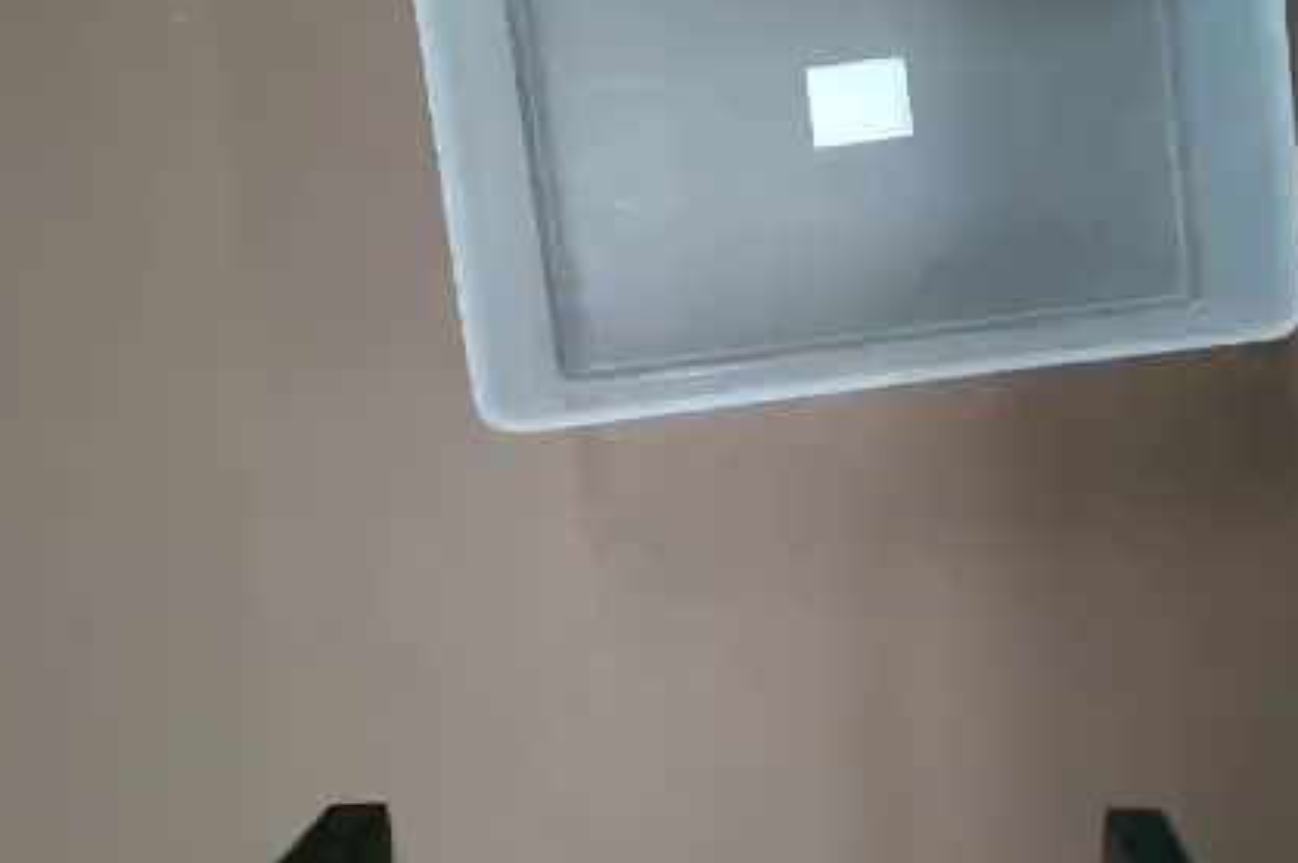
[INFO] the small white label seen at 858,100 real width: 4.6 centimeters.
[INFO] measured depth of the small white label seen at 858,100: 55.3 centimeters.
